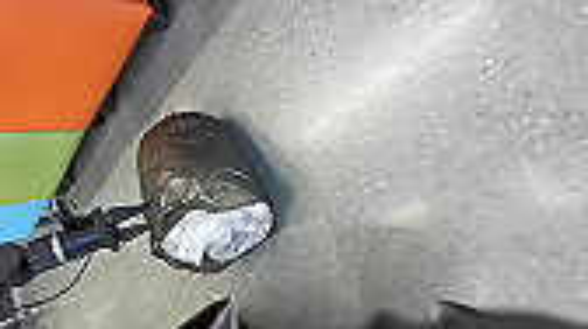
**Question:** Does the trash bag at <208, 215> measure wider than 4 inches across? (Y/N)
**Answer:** Y.

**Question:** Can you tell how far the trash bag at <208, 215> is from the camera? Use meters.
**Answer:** Roughly 0.597 meters.

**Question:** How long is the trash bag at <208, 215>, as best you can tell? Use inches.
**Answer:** Roughly 14.4 inches.

